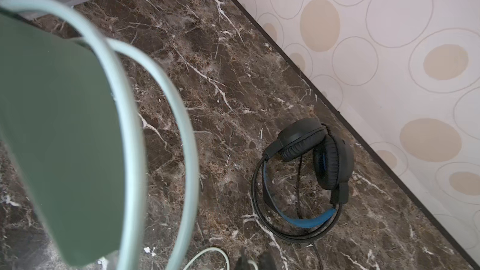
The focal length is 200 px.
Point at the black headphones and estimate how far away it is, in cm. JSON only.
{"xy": [306, 136], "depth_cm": 36.2}
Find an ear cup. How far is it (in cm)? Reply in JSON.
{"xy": [326, 158], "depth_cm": 37.5}
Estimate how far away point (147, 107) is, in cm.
41.6
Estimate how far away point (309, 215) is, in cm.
42.0
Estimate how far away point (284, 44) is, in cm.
56.6
